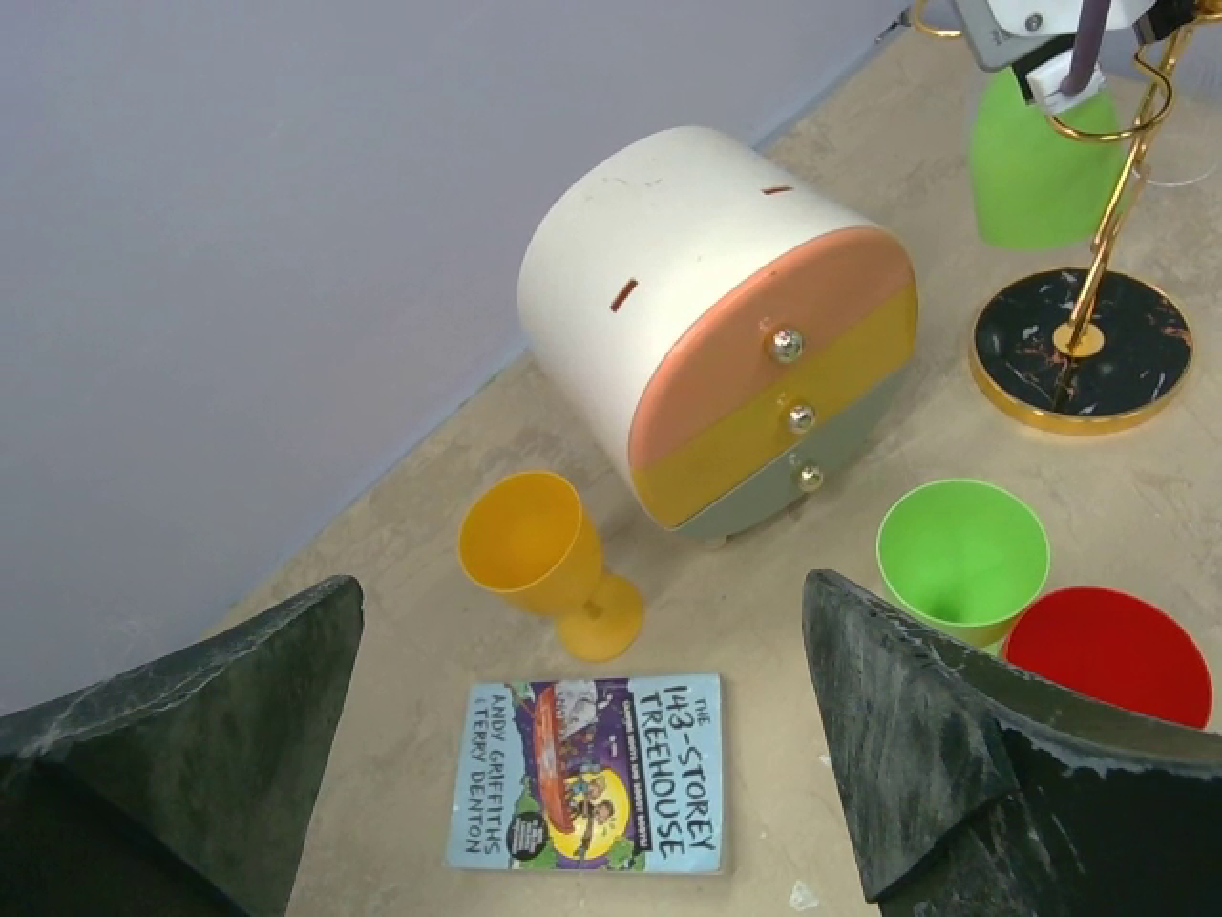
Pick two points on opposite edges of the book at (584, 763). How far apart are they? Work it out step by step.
Physical span ≈ 12.6 cm
Opposite edges: (584, 681), (584, 868)
Span in pixels = 868 − 681 = 187 px
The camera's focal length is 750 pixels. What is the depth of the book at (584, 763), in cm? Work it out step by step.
Depth = focal length × physical span / span in pixels = 750 × 12.6 / 187 = 50.5 cm
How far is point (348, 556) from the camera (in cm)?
71.1
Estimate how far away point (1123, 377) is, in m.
0.558
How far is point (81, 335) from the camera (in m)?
0.526
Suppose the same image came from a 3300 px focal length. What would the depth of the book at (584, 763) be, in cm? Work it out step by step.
Depth = focal length × physical span / span in pixels = 3300 × 12.6 / 187 = 222.4 cm
